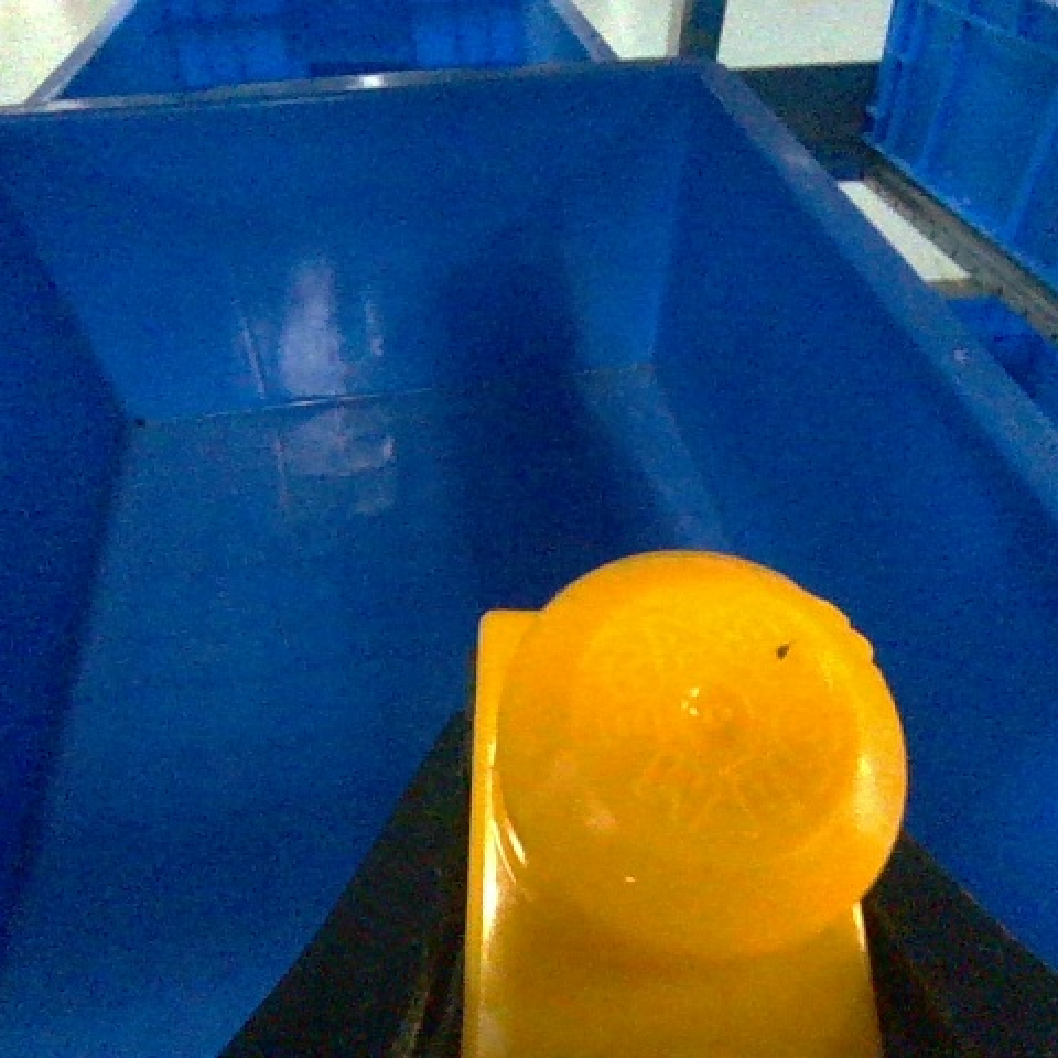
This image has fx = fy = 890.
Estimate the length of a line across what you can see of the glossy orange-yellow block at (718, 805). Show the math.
Actual span ≈ 3.3 cm
Endpoints: (472, 805), (902, 805)
Apparent span = 902 - 472 = 430 px
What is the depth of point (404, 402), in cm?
50.8
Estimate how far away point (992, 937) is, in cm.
6.7
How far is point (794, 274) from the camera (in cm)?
32.9
